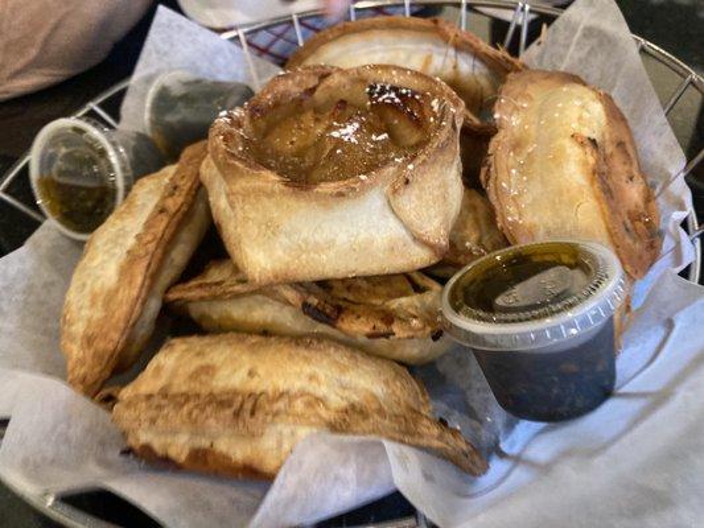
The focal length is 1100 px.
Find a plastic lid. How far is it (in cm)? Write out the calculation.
Pixel: (532, 295)
Opposite edges: (443, 314), (622, 276)
Apparent size = sqrt((622 - 443)^2 + (314 - 276)^2) = 183 px
Actual size ≈ 6.5 cm
Distance from the camera = focal length * actual size / apparent size = 1100 * 6.5 / 183 = 39.1 cm
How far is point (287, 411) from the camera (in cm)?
37.5
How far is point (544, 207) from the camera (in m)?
0.435
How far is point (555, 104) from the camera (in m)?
0.457
